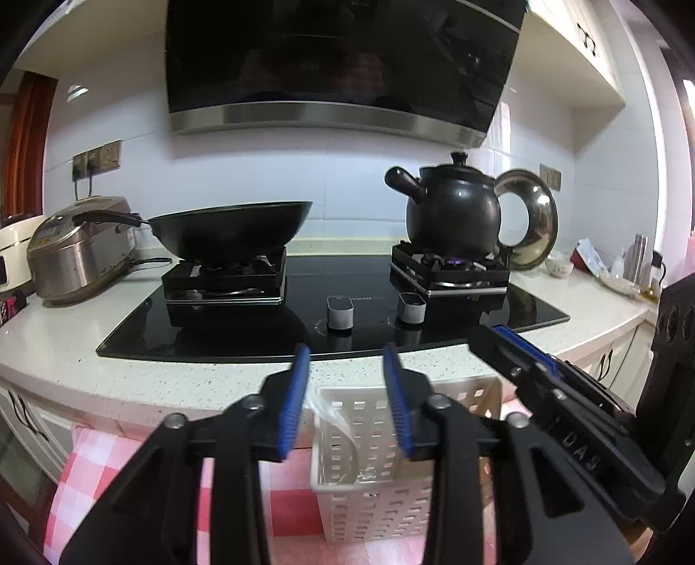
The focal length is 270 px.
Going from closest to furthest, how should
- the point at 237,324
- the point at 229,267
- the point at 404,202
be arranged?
1. the point at 237,324
2. the point at 229,267
3. the point at 404,202

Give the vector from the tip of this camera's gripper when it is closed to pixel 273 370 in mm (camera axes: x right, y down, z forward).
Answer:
(-78, 55, 140)

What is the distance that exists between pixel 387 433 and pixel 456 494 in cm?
16.8

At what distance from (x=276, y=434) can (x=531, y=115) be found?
1.291 m

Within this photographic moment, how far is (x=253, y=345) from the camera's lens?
30.5 cm

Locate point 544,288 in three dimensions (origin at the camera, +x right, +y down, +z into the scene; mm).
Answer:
(520, 6, 567)

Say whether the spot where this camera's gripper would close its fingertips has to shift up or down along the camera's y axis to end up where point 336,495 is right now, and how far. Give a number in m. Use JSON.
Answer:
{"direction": "down", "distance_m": 0.076}

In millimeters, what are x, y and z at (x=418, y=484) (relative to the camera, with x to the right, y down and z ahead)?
(39, 106, 111)

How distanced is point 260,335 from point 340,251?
469mm

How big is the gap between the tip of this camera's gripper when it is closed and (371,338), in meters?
0.208

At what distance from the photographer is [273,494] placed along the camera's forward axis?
20.8cm

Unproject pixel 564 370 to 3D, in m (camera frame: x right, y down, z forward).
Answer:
(0.133, 0.052, 0.117)

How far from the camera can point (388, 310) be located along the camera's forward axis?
1.350 feet

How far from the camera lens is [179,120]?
49.3cm

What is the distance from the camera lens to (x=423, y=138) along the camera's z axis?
0.714 metres

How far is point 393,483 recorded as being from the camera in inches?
4.32

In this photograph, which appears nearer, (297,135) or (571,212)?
(297,135)

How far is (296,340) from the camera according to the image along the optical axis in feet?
1.063

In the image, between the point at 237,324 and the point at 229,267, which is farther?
the point at 229,267

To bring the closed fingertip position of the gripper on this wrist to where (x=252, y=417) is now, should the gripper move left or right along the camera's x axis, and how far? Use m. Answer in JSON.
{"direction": "left", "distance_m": 0.030}

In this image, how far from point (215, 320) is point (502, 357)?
35.6 cm

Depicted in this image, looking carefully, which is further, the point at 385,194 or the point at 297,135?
the point at 385,194

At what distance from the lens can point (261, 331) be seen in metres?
0.338

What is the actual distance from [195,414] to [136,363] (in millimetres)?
121

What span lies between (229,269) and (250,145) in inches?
17.26

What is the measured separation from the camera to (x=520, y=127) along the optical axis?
2.509 feet

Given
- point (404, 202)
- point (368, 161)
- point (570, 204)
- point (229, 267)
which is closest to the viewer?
point (229, 267)
